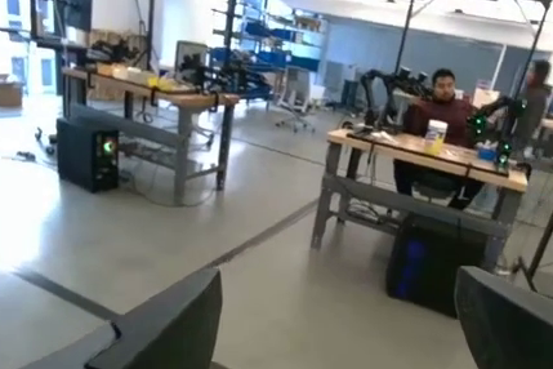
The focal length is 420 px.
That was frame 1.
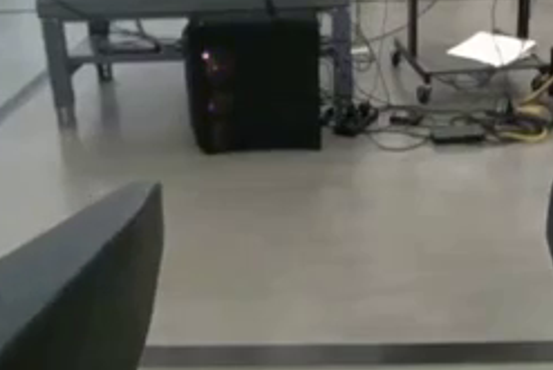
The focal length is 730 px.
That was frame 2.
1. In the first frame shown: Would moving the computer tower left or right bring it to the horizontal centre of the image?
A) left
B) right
B) right
